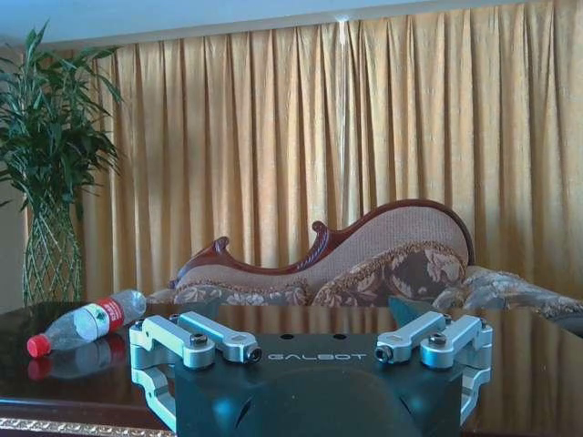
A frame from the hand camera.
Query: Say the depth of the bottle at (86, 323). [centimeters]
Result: 61.8 cm
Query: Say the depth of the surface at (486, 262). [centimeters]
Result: 237.3 cm
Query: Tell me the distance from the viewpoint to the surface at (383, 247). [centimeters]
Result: 186.4 cm
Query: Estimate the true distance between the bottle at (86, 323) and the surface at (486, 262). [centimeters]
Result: 243.8 cm
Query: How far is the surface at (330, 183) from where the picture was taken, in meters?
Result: 2.501 m
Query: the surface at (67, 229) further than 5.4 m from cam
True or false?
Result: false
